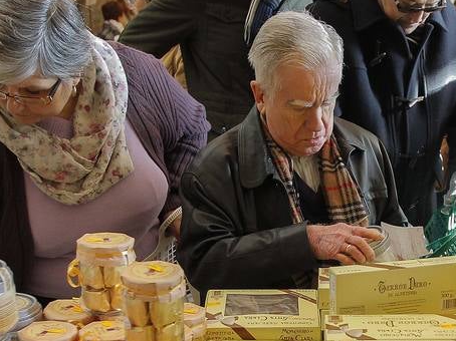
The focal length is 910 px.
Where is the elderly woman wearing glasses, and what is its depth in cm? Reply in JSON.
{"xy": [61, 137], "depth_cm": 149.4}
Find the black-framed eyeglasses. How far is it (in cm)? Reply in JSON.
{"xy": [22, 97], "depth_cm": 140.7}
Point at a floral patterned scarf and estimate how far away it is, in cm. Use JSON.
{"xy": [86, 141], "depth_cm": 150.6}
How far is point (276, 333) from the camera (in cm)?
128.7
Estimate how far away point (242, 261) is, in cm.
146.1
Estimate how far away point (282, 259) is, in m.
1.452
